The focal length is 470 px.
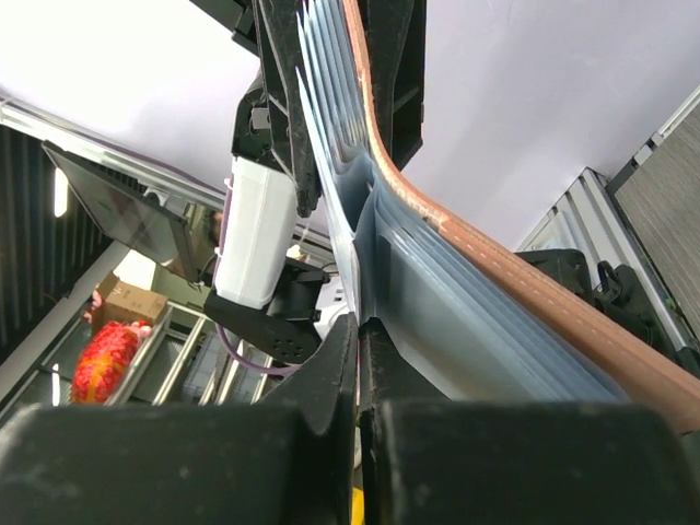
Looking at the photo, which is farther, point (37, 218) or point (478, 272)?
point (37, 218)

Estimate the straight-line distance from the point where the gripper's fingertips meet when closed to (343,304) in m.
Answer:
0.325

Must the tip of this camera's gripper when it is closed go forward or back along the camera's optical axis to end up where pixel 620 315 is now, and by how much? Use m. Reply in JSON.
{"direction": "forward", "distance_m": 0.289}

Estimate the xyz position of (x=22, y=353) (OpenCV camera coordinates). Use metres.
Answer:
(-2.674, 0.747, 3.919)

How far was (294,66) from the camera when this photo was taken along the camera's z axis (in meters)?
0.164

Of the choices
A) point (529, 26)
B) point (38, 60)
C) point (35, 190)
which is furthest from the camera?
point (35, 190)

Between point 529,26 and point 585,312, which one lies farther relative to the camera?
point 529,26

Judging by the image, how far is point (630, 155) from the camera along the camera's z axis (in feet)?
2.115

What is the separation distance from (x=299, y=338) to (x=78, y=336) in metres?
4.375

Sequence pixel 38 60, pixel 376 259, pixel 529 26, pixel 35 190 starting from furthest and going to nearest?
pixel 35 190
pixel 38 60
pixel 529 26
pixel 376 259

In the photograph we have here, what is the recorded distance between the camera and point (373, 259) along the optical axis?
118 mm

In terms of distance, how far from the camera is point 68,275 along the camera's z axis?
4.189 metres

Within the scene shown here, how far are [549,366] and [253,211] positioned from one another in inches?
13.10

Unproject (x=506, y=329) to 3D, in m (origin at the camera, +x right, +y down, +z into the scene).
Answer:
(0.028, 0.012, 0.084)

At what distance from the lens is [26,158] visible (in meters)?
3.150

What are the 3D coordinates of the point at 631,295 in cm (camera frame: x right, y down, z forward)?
(29.2, 3.5, 47.6)

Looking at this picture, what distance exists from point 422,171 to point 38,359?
4.307 meters

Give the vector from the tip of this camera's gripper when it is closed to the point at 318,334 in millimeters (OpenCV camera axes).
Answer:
(-34, 53, 333)

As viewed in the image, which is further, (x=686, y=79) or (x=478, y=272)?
(x=686, y=79)

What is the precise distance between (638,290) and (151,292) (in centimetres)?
419.8

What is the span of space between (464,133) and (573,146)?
0.154 meters

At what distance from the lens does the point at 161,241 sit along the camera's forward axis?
2.427ft

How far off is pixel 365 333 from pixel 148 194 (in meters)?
0.713

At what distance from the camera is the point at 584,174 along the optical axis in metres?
0.665

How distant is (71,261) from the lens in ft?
13.661

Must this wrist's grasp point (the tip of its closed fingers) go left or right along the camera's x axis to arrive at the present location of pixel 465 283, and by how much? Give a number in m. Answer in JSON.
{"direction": "right", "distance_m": 0.020}

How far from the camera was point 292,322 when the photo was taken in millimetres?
478
